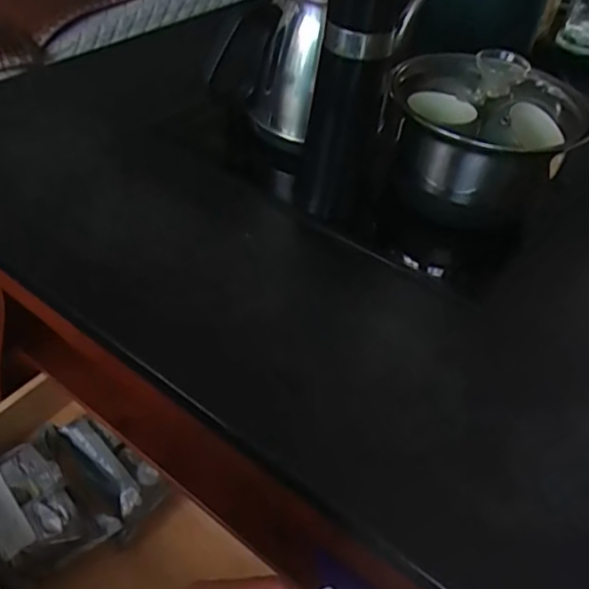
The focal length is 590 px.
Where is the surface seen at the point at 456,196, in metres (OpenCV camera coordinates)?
(0.134, -0.081, 0.496)

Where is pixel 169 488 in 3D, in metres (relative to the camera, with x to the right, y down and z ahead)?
(-0.151, 0.233, 0.708)

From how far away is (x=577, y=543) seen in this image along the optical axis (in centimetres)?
32.2

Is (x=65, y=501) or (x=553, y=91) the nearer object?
(x=553, y=91)

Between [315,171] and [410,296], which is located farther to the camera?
[315,171]

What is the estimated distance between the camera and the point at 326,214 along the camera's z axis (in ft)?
1.624

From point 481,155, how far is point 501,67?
0.071 m

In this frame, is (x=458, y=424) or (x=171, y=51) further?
(x=171, y=51)

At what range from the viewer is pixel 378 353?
399 millimetres

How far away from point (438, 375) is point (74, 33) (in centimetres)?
104.3

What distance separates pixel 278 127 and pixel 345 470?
345 millimetres

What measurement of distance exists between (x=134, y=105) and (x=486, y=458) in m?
0.499

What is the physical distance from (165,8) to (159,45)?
62.5 centimetres

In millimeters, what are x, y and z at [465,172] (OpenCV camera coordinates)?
(138, -98, 482)

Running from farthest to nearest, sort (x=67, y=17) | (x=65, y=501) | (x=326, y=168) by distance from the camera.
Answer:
(x=67, y=17)
(x=65, y=501)
(x=326, y=168)

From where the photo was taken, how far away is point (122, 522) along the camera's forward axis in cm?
67.5

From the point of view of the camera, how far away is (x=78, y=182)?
474mm

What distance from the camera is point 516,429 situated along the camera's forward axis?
14.36 inches

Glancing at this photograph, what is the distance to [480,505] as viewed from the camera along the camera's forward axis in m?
0.331

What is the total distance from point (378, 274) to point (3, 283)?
0.919 feet

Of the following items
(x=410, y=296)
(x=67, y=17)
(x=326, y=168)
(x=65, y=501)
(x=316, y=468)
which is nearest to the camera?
(x=316, y=468)

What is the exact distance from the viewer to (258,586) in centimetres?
31.0

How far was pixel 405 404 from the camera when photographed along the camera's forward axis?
1.218ft
